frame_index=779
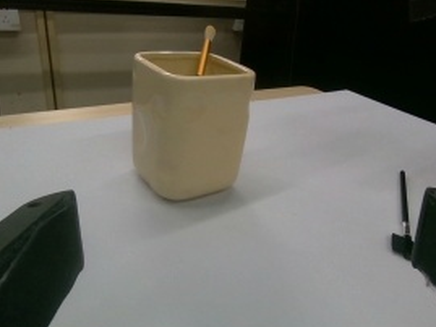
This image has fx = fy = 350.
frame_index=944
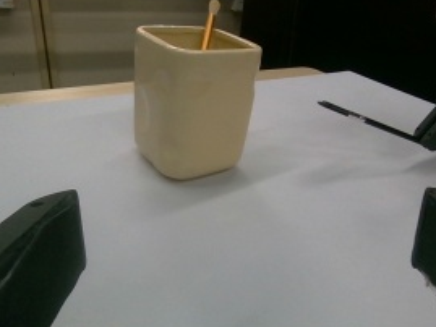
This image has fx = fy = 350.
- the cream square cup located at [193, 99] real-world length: 13.6 cm
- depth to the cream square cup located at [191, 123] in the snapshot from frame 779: 26.0 cm
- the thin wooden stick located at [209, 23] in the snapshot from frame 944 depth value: 30.6 cm
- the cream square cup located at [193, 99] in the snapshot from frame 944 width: 9.6 cm
